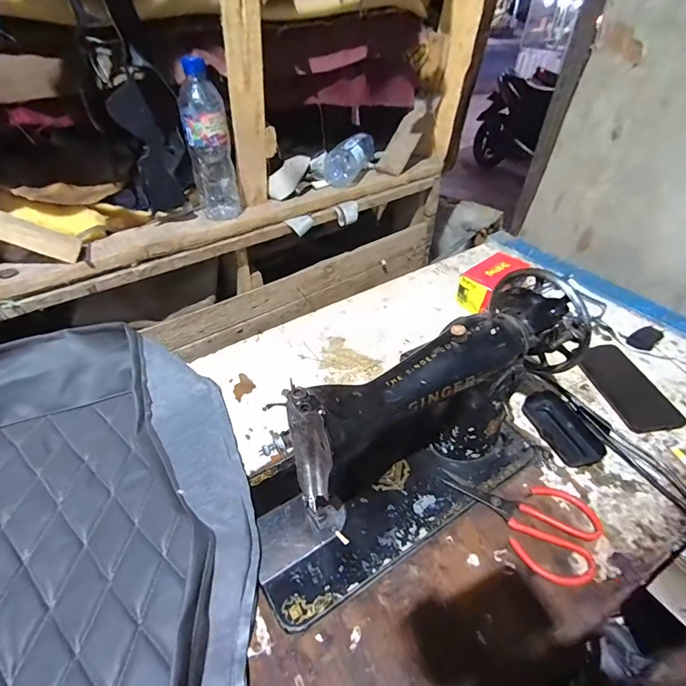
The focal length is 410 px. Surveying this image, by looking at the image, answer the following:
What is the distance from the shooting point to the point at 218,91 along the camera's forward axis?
23.79 inches

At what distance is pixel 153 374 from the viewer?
565 millimetres

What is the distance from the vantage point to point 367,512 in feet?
1.55

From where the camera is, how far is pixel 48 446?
0.53 m

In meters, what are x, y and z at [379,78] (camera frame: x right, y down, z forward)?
(0.072, -0.523, 0.807)

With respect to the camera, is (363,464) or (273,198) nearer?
(363,464)

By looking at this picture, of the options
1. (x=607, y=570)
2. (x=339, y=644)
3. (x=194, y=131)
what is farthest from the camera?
(x=194, y=131)

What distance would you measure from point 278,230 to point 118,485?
1.565ft

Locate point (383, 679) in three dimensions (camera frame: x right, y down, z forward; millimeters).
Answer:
(35, 294, 356)

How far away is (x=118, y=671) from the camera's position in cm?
35.6

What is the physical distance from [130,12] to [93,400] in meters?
0.52

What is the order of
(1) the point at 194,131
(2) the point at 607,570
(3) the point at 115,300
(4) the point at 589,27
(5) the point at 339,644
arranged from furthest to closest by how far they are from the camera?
1. (4) the point at 589,27
2. (3) the point at 115,300
3. (1) the point at 194,131
4. (2) the point at 607,570
5. (5) the point at 339,644

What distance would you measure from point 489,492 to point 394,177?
25.89 inches

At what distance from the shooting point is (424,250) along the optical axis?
1.03 m

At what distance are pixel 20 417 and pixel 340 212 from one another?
0.61m

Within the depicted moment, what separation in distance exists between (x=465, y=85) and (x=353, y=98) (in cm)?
23.9

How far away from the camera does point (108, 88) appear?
555 millimetres

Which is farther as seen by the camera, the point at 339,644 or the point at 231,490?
the point at 231,490

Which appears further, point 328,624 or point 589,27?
point 589,27

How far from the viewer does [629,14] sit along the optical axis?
2.328 feet

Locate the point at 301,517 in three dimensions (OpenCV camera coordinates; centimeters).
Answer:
(-4.8, 20.0, 46.7)

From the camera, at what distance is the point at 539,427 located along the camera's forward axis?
0.54 metres

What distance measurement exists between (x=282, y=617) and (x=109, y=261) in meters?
0.52
